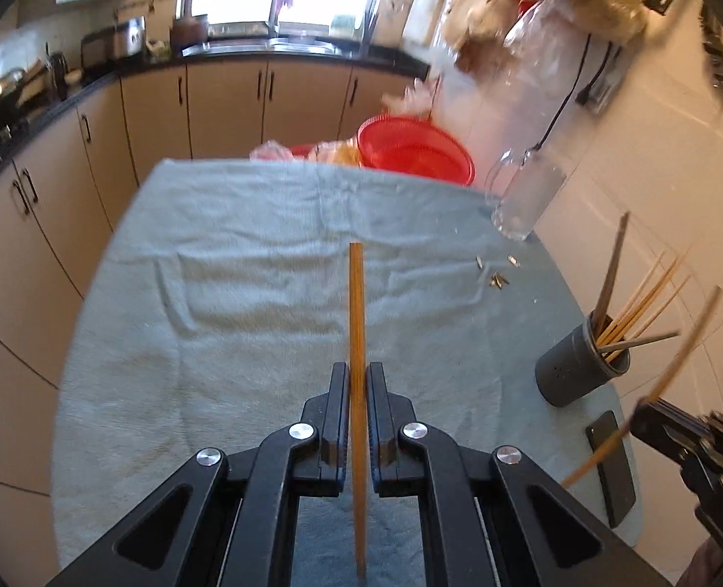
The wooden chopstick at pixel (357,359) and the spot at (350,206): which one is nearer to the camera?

The wooden chopstick at pixel (357,359)

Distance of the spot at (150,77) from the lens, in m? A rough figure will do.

About 0.81 metres

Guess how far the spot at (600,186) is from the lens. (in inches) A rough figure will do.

About 17 inches

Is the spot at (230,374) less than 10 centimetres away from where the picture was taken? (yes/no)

No

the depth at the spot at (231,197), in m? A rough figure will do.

About 0.38 metres

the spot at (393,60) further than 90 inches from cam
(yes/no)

No

